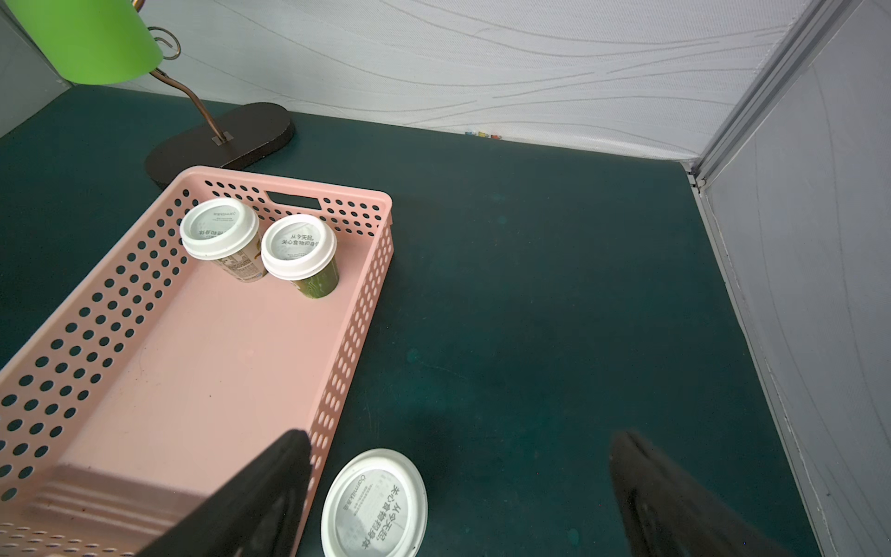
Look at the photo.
(1) To keep away from the yogurt cup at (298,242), should the gripper head left or head right?
Solution: Right.
(2) Based on the image, should the gripper go right or left to steer clear of the lid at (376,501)?
Solution: Right.
(3) Compared with the yogurt cup, is the lid closer to the camera or farther from it?
Solution: Closer.
(4) To narrow the gap to the lid, which vertical direction should the gripper move in the picture?
Solution: Down.
(5) Which vertical direction in the frame gets the lid over to the yogurt cup?
Solution: Up.
